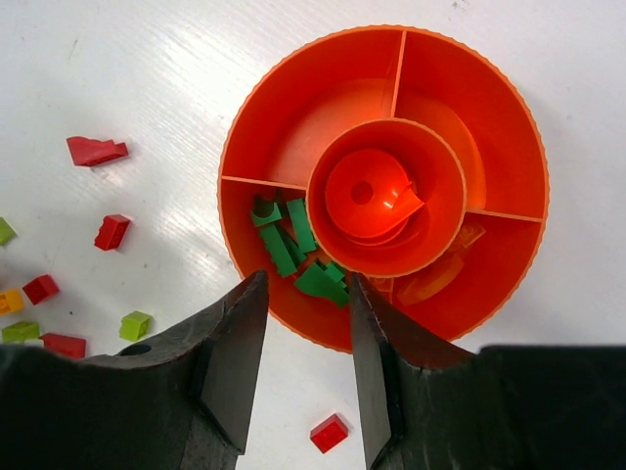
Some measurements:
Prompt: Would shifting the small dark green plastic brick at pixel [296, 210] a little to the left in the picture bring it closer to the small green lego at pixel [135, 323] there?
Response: yes

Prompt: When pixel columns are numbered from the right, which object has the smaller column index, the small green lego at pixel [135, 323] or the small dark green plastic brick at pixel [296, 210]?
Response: the small dark green plastic brick

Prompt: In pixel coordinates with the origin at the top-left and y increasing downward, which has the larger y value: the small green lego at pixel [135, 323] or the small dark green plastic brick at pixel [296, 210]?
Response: the small green lego

